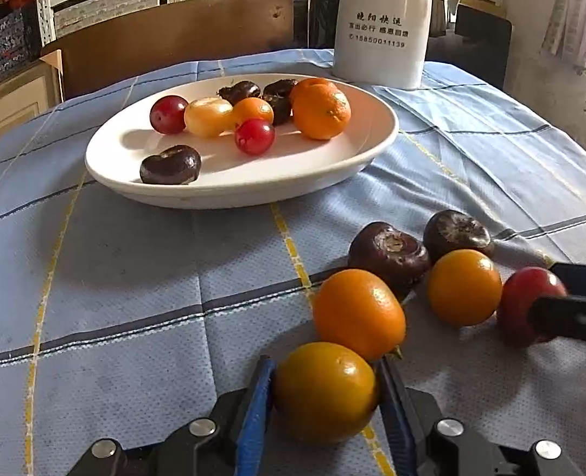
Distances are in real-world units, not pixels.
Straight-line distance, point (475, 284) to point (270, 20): 120.8 centimeters.
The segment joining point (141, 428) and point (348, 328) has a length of 9.6 centimeters.
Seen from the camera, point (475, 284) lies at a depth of 12.8 centimeters.
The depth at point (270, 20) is 101.2 centimeters.
